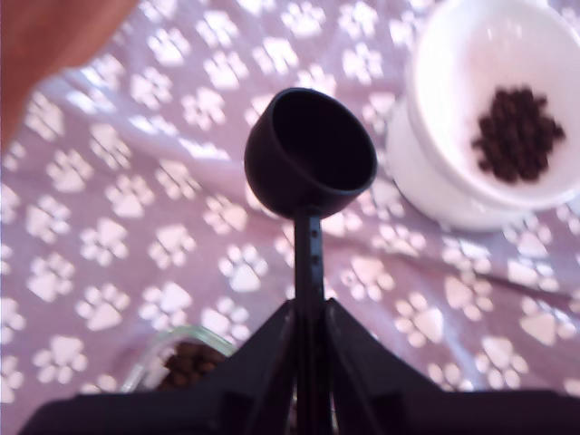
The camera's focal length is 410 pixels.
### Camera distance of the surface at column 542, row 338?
265 mm

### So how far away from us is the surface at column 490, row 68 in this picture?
270 mm

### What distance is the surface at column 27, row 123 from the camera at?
310 mm

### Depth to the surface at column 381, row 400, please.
68 mm

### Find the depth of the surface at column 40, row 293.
288 mm

